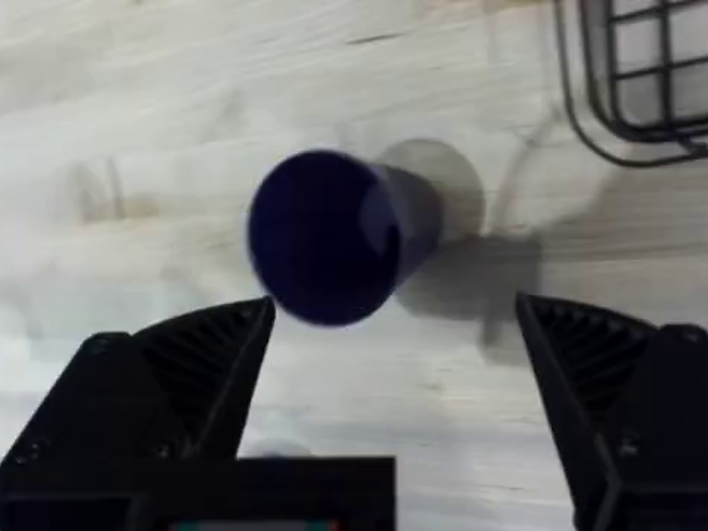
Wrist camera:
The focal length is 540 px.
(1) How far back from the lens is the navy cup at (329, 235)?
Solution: Approx. 309 millimeters.
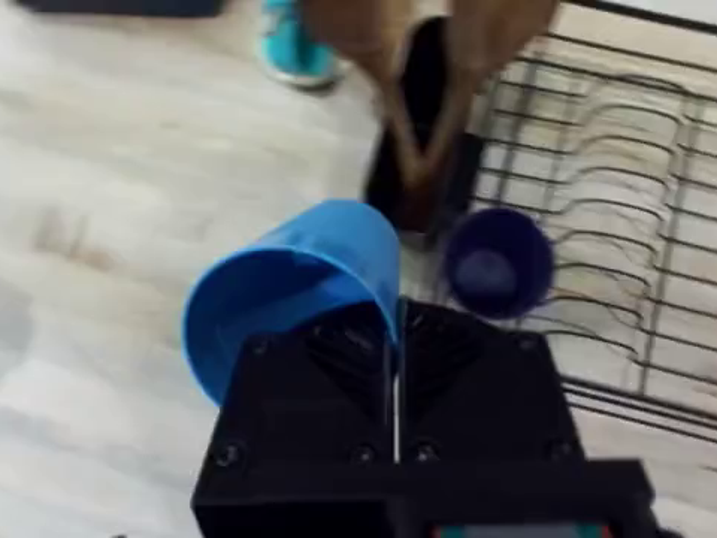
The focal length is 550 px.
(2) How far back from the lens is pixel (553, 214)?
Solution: Approx. 480 millimeters.
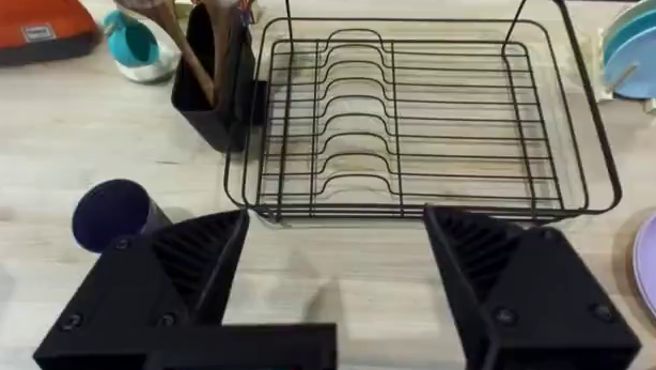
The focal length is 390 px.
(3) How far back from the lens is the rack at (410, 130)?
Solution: Approx. 528 millimeters.
